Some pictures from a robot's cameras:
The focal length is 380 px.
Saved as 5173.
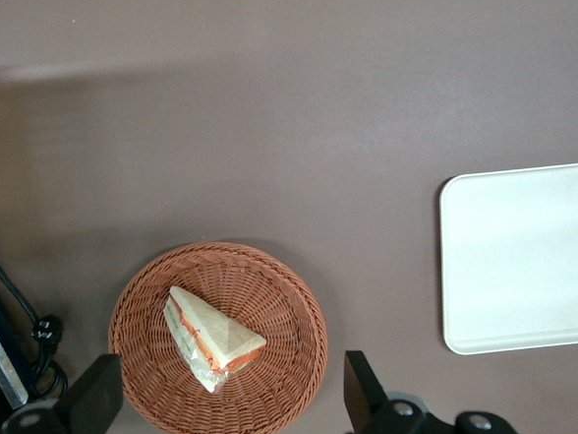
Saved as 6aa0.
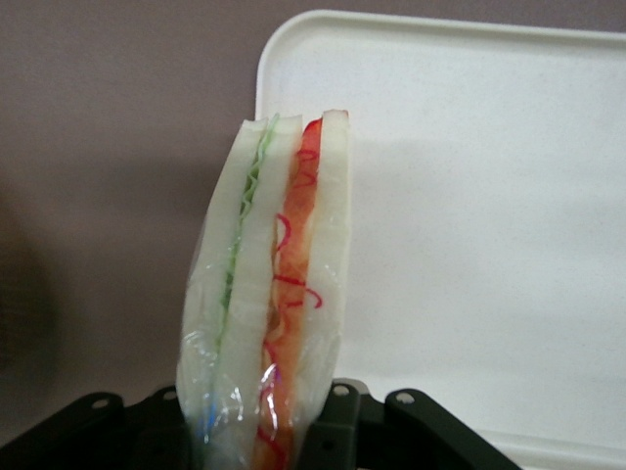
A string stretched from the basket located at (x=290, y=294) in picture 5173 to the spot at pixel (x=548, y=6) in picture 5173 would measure 502 mm.
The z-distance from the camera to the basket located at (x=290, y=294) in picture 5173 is 520 mm.
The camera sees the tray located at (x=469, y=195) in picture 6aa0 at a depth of 219 mm.
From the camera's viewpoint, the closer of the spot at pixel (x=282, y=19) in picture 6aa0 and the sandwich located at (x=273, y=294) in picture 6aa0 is the sandwich located at (x=273, y=294) in picture 6aa0.
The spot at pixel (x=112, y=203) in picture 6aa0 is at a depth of 241 mm.
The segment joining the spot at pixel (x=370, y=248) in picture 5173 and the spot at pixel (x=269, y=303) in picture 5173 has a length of 162 mm.
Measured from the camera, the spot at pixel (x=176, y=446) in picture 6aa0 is 86 mm away.
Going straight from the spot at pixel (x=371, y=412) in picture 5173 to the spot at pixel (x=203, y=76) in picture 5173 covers 481 mm.
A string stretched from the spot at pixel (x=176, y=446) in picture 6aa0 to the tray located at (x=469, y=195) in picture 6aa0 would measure 194 mm.
